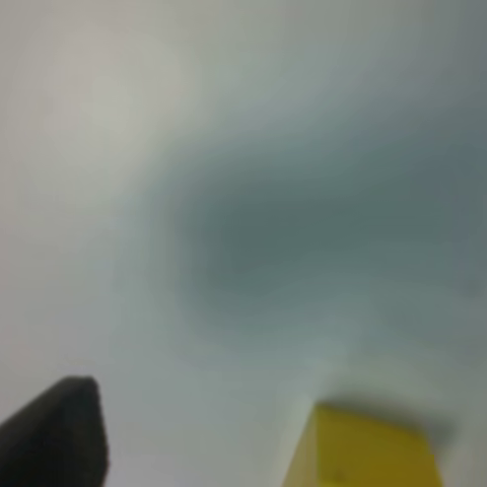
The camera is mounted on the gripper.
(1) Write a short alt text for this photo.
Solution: Yellow block and dark gripper tip on a pale surface
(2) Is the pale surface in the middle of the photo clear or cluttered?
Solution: Clear, with just a soft shadow
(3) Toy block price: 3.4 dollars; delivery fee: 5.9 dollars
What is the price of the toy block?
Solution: The toy block costs 3.4 dollars.
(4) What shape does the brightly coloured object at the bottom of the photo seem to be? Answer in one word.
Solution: Cube
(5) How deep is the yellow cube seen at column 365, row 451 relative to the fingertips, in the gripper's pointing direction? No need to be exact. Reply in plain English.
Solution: 2 in more.
